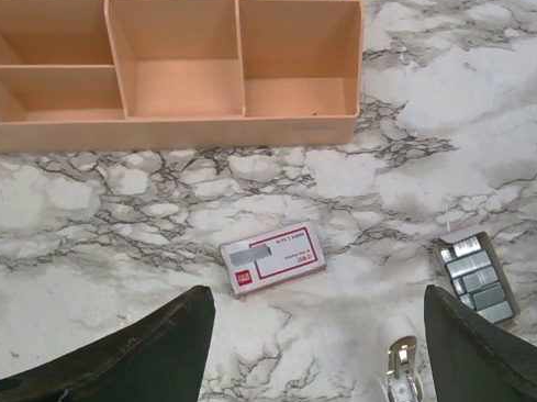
Q1. how far in front of the tool tip is the orange desk organizer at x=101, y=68, along the approach
I need it in inches. A rough figure will do. Number only.
A1. 8

Q2. Say whether the orange desk organizer is left of the gripper. (Y/N)
A2. Y

